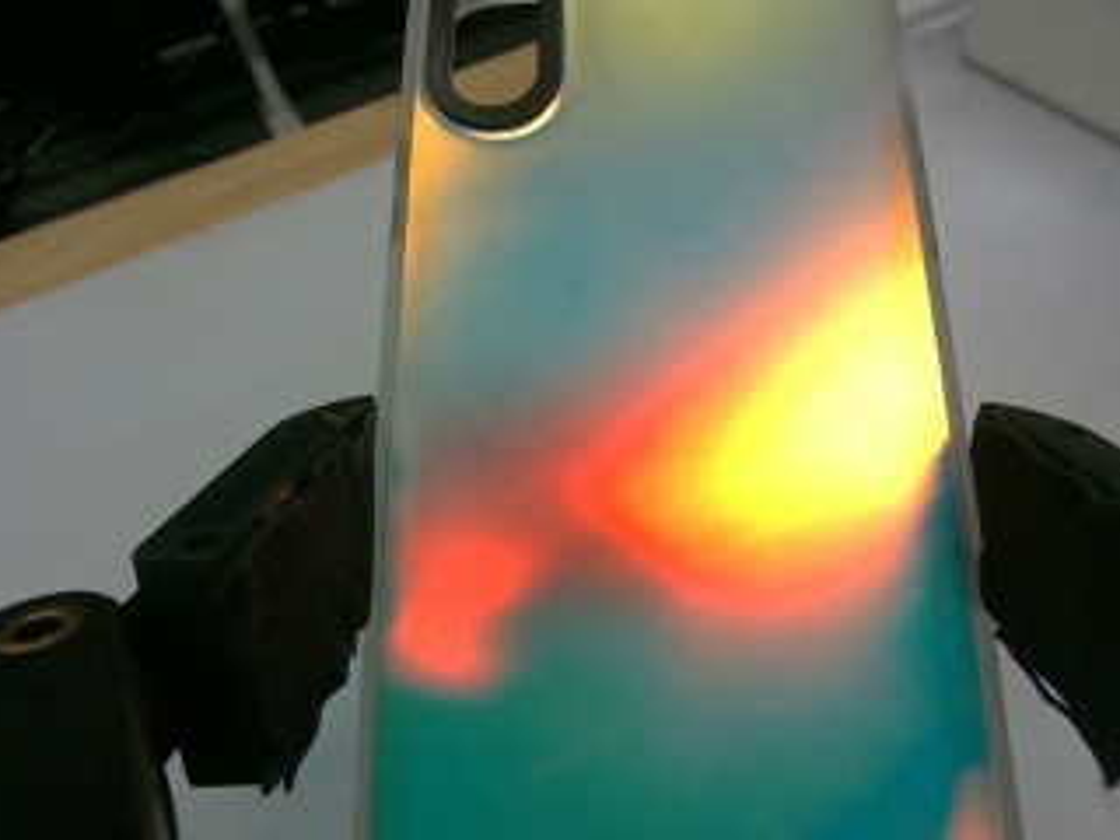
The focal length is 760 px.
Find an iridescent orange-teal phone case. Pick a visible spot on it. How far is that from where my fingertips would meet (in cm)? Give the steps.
Where the fingertips would meet: pixel (667, 471), depth ≈ 11.4 cm
Iridescent orange-teal phone case: pixel (677, 663), depth ≈ 8.4 cm
Forward = object depth - fingertip depth = 8.4 - 11.4 = -3.0 cm
Right of the fingertips ≈ -0.1 cm
Down from the fingertips ≈ 1.9 cm
Total distance = √(forward² + right² + down²) = √((-3.0)² + (-0.1)² + 1.9²) = 3.6 cm
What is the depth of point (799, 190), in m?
0.10
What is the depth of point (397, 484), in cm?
8.9
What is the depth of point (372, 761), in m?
0.08
